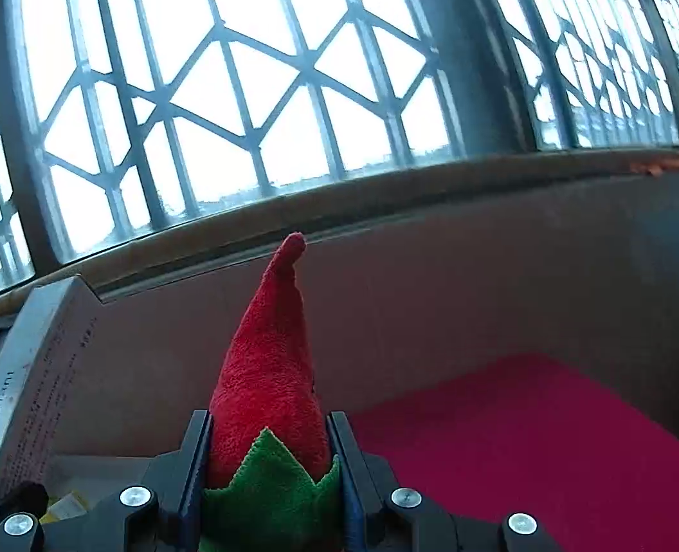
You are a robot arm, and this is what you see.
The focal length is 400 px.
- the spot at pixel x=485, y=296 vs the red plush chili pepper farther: spot at pixel x=485, y=296
